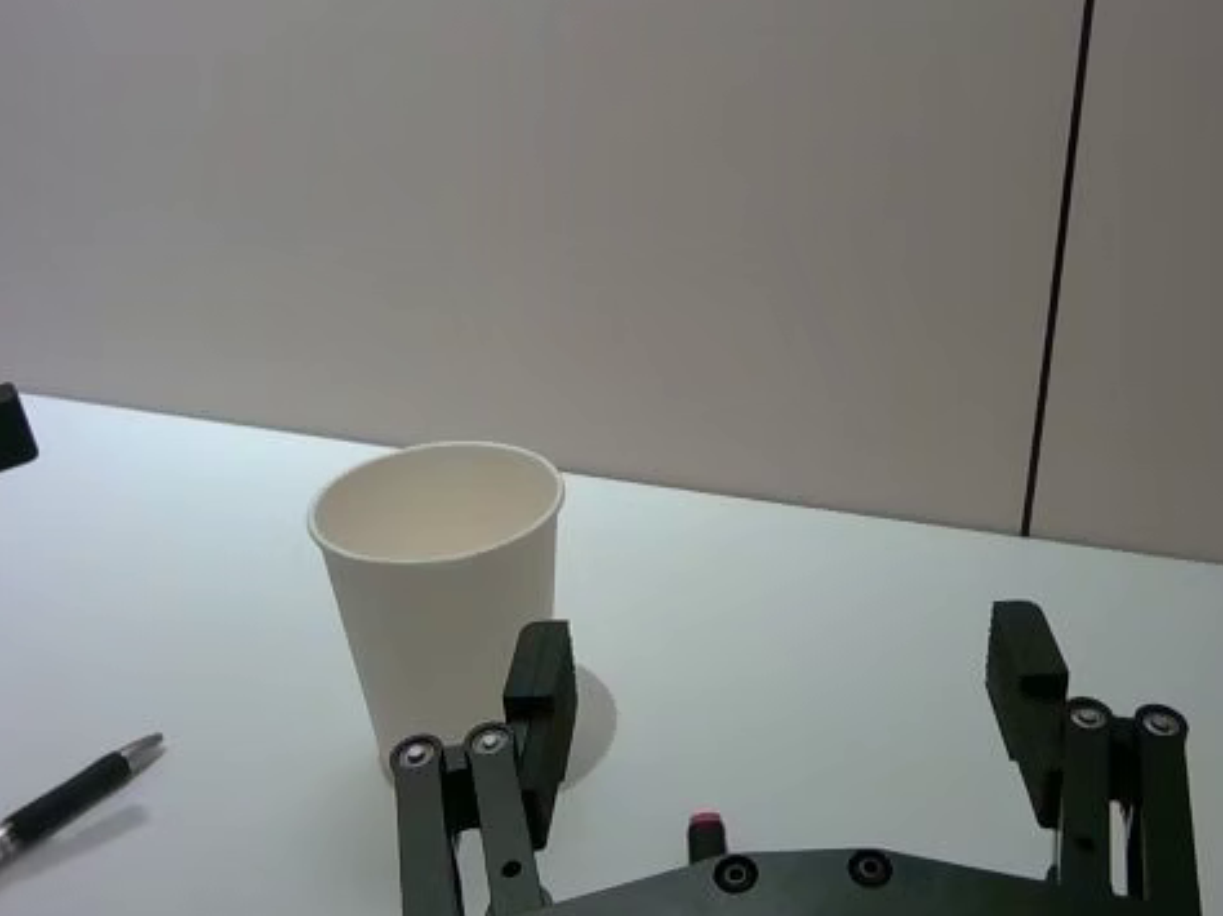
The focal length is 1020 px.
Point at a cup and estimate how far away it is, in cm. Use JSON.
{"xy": [432, 535], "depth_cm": 40.4}
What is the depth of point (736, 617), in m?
0.488
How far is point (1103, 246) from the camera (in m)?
0.490
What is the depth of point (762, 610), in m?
0.494
